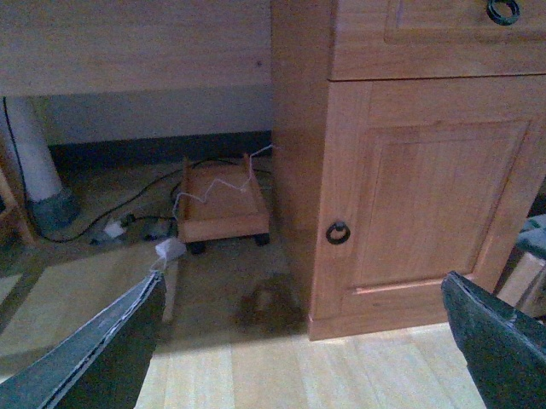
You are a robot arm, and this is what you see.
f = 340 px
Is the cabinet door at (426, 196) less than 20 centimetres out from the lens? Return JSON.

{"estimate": false}

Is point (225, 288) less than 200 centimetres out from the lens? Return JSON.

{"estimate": true}

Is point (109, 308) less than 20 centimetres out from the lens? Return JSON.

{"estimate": true}

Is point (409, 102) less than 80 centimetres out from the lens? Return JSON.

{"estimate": true}

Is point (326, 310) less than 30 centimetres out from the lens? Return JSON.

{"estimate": false}

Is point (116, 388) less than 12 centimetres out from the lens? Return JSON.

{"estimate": true}

